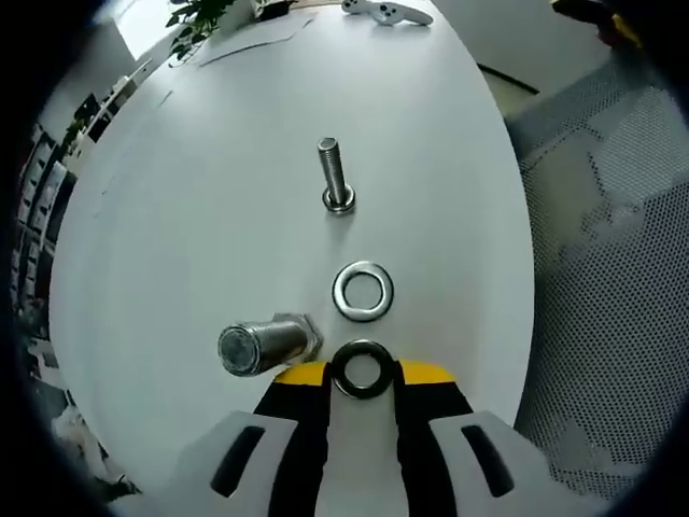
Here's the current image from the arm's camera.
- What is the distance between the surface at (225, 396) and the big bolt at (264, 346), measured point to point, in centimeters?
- Straight line: 10.4 centimeters.
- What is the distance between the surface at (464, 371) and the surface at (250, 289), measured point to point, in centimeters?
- Straight line: 14.9 centimeters.
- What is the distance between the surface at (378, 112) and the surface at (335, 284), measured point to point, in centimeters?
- Straight line: 15.8 centimeters.
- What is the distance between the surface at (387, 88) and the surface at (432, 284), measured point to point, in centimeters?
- Straight line: 20.1 centimeters.
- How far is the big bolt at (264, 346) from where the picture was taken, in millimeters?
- Somewhere near 69 millimeters.
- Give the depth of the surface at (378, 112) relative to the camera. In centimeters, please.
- Roughly 17.5 centimeters.
